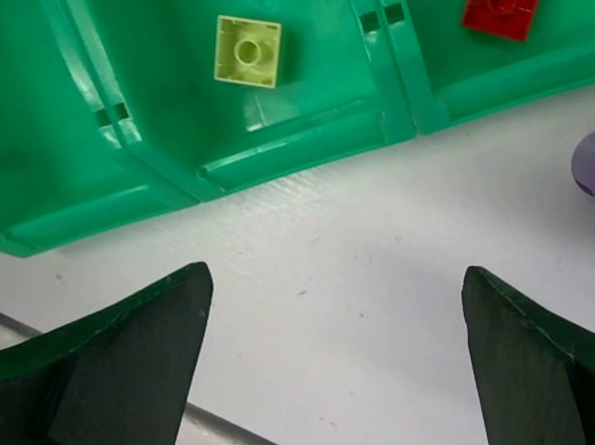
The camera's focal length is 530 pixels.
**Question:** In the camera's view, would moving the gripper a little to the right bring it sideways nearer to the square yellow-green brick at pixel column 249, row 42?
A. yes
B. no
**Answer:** B

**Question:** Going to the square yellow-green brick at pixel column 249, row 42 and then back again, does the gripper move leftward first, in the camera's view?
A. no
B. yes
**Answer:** B

